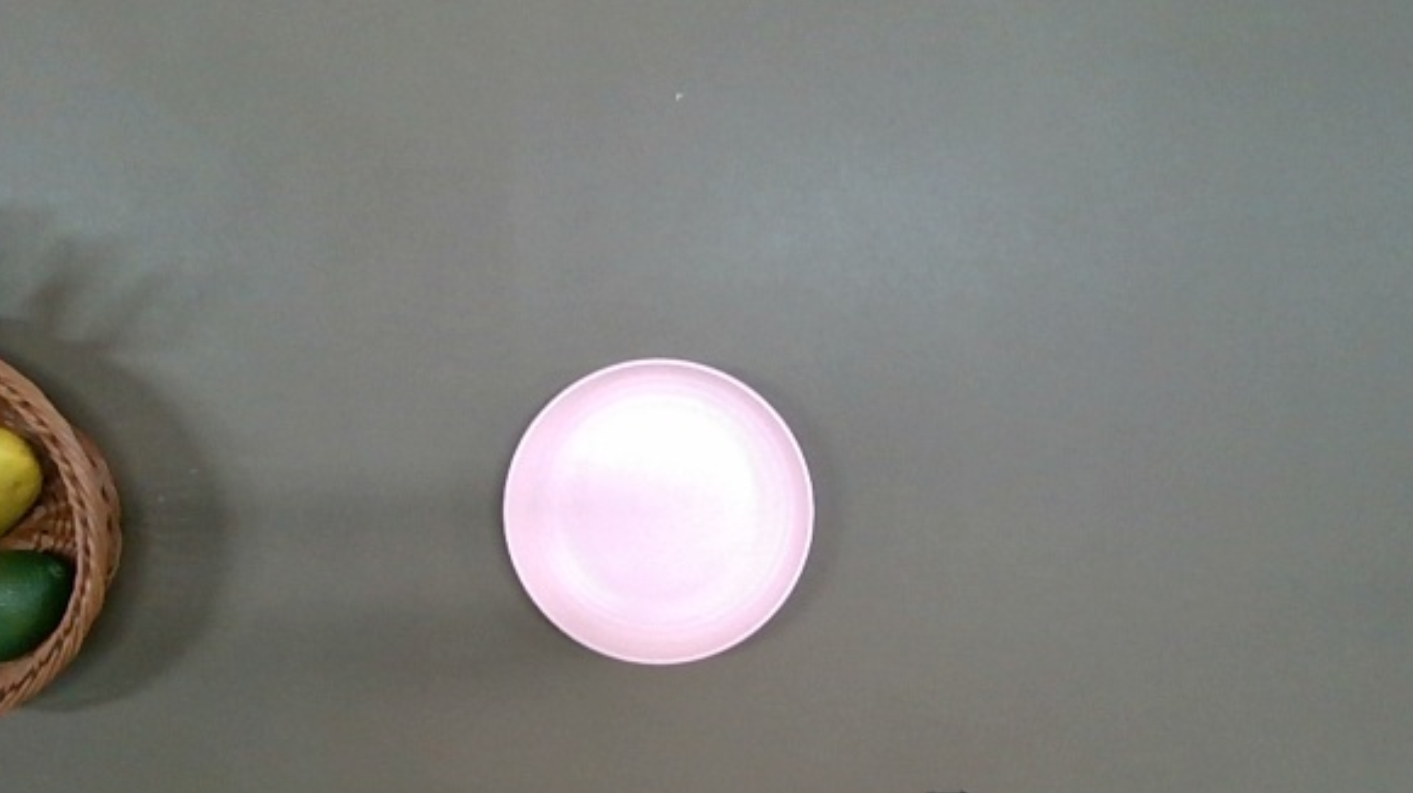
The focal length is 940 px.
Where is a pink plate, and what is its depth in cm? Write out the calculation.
Pixel: (660, 492)
Endpoints: (504, 512), (813, 512)
Span in pixels = 813 - 504 = 309 px
Physical span ≈ 19.8 cm
Depth = focal length × physical span / span in pixels = 940 × 19.8 / 309 = 60.2 cm
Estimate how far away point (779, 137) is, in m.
0.593
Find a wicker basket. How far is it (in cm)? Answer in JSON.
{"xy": [76, 516], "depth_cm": 54.6}
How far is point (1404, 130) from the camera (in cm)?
60.2
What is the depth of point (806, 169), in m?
0.596
